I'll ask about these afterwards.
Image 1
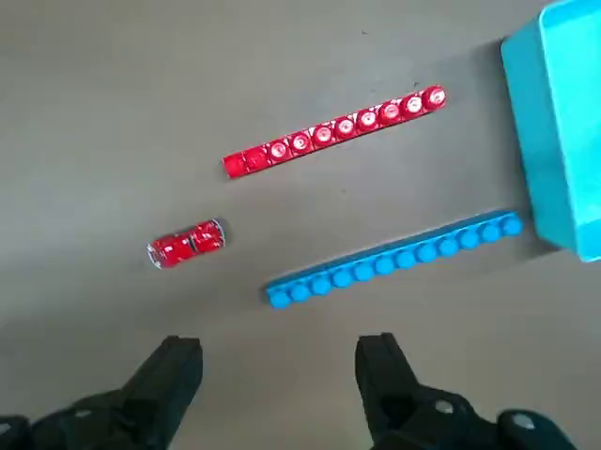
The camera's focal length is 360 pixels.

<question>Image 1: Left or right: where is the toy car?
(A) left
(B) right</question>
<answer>(A) left</answer>
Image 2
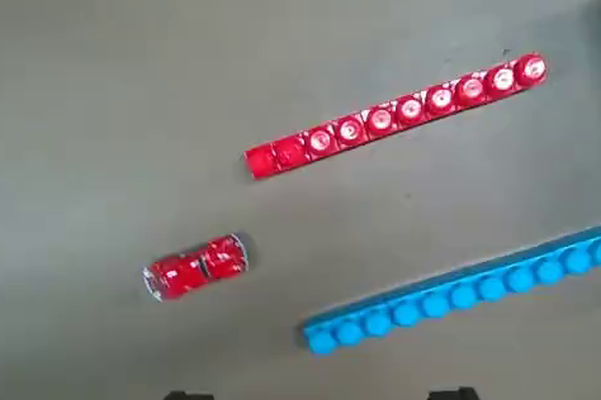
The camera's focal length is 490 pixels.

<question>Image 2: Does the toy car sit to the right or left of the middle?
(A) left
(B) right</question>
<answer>(A) left</answer>
